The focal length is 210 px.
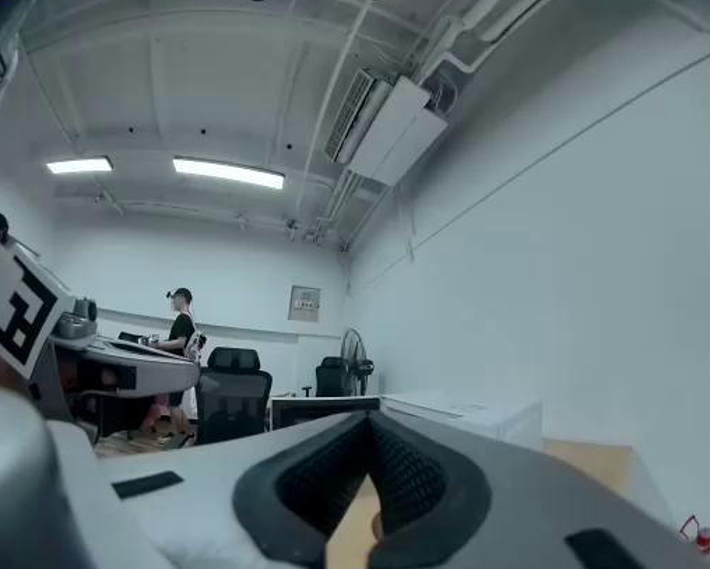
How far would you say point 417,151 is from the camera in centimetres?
166.1

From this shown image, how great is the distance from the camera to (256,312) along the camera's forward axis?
9.526ft

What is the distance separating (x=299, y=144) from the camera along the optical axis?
220.6 centimetres

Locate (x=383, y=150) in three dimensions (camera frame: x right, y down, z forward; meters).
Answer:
(0.232, -1.182, 1.698)

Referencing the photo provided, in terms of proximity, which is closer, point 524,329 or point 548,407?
point 548,407

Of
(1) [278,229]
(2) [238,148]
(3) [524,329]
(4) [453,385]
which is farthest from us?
(1) [278,229]

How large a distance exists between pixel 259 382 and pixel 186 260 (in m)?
2.587

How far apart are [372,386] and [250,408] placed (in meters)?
1.353

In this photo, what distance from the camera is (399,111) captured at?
1354 mm

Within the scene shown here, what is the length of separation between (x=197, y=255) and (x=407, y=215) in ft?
9.783

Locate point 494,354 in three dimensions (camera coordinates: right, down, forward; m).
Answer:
(0.755, 0.372, 0.967)

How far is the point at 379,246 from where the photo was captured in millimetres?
2586

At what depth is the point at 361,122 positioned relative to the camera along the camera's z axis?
1.506 metres

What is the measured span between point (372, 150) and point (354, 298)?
1950 millimetres

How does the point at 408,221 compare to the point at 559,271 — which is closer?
the point at 559,271

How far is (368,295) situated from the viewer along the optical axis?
2.655m

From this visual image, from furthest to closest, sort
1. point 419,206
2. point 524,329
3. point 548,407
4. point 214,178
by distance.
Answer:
point 214,178 → point 419,206 → point 524,329 → point 548,407

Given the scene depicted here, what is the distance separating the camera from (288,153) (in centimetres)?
230.0

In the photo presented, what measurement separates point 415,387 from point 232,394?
1.322 m

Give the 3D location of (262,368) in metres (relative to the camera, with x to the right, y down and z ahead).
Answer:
(-1.327, 1.156, 2.733)

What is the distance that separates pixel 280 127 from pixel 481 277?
226.2 cm

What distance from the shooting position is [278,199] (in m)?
2.850

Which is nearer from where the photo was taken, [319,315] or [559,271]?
[559,271]
